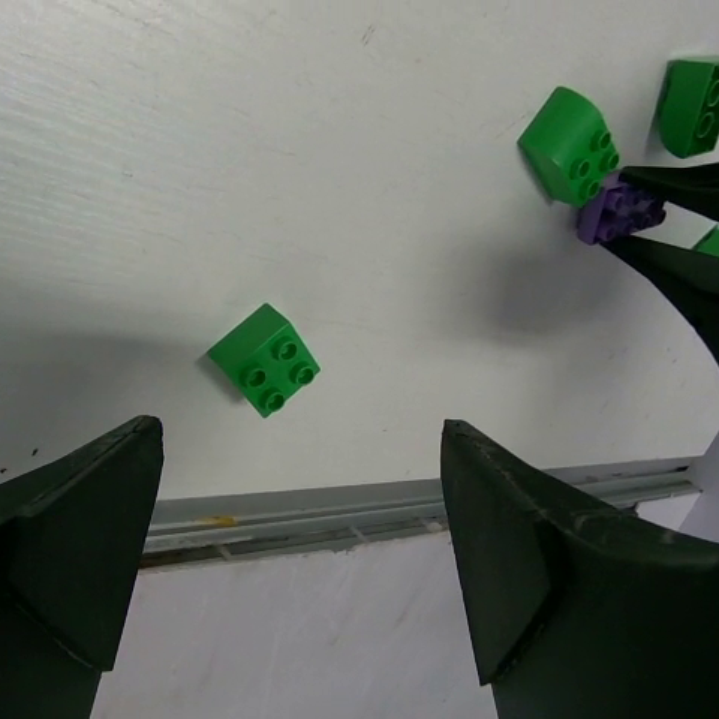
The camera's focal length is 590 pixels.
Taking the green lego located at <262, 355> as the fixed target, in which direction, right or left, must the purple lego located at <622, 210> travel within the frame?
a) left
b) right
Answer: a
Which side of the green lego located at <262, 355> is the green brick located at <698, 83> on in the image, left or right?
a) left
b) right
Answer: b
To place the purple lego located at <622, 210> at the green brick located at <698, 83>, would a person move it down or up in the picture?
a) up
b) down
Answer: a
